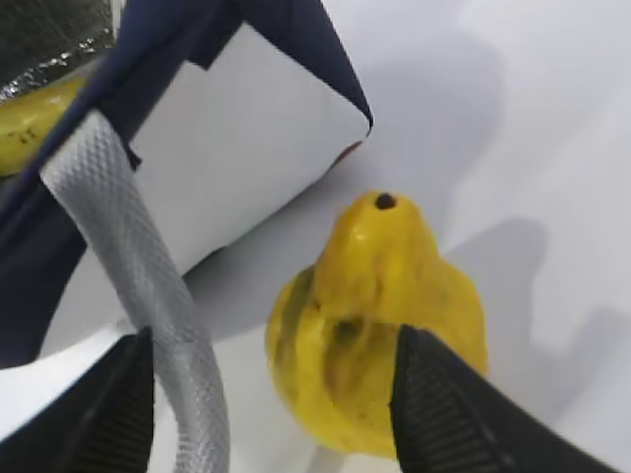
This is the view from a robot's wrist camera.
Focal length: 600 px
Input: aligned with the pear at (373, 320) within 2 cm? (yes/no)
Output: no
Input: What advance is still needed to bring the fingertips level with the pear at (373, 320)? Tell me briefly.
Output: About 4.9 cm.
